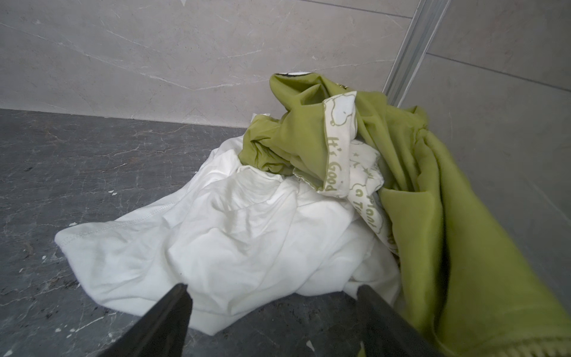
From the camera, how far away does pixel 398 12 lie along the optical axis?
0.39 meters

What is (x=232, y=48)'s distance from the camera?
398mm

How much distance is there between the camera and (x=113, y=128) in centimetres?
38.6

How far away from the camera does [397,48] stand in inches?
16.71

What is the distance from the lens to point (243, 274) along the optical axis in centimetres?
17.9

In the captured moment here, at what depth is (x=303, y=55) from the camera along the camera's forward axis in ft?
1.36

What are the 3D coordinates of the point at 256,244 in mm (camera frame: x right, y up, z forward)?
(-17, -61, 197)

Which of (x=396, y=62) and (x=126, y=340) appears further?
(x=396, y=62)

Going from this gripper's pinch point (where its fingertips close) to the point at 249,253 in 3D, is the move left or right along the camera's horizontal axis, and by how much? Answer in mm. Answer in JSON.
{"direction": "left", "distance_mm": 22}

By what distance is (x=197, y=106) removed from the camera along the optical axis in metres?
0.46

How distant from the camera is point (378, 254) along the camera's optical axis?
8.17 inches

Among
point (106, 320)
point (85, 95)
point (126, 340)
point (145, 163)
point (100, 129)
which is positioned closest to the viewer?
point (126, 340)

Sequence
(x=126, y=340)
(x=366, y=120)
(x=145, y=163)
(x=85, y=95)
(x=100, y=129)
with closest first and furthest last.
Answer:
(x=126, y=340), (x=366, y=120), (x=145, y=163), (x=100, y=129), (x=85, y=95)

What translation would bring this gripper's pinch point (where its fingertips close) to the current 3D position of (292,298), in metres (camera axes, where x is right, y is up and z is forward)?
(0.019, -0.060, 0.102)

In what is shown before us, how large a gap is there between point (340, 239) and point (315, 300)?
6.1 cm

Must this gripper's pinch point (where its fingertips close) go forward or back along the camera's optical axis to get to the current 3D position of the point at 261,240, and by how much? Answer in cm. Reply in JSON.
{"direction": "forward", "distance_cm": 10.6}

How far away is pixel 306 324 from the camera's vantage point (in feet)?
0.59

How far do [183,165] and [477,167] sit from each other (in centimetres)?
46.6

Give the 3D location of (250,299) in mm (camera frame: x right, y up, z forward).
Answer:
(-20, -98, 173)

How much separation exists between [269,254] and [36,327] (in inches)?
7.55

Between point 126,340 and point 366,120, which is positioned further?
point 366,120

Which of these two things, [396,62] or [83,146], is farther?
[396,62]

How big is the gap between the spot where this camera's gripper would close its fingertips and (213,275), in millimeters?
101

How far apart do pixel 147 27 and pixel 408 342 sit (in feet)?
1.68

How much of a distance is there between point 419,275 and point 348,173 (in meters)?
0.09

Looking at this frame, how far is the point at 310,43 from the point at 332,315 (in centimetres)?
43.5

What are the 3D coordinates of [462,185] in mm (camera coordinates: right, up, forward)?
(154, -5, 163)
